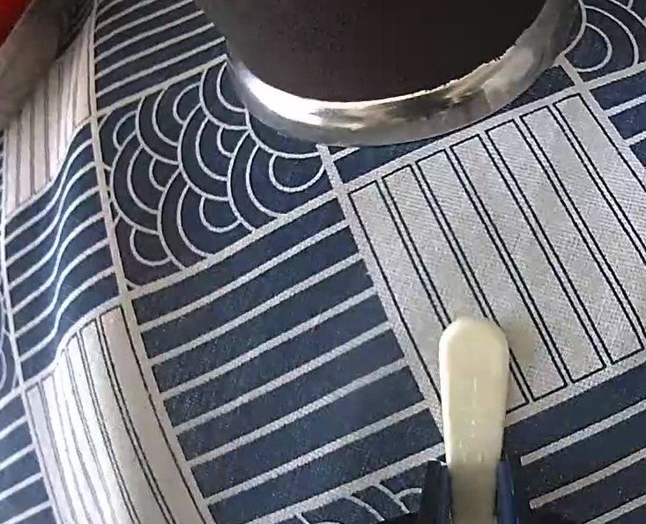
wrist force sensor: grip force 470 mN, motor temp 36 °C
> Compute the depth of pixel (419, 446) in camera coordinates.
Around 13 centimeters.
> the depth at the point at (474, 427)?
Around 12 centimeters.
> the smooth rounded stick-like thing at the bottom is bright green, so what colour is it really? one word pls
cream
> i need the depth for pixel (204, 276)
Around 16 centimeters.
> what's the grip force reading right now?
470 mN
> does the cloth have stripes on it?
yes, lots of stripes
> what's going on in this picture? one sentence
a close-up of a patterned navy and off-white cloth with a pale stick-like object near the gripper at the bottom and a dark round object with a shiny metal rim at the top.
> i need the depth for pixel (546, 340)
Around 12 centimeters.
